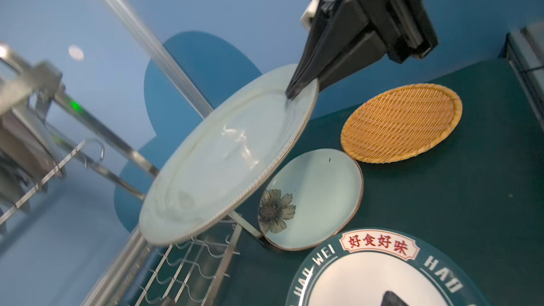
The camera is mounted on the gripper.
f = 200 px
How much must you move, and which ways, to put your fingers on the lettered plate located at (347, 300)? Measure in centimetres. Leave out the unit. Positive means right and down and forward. (8.2, 13.8, 9.4)
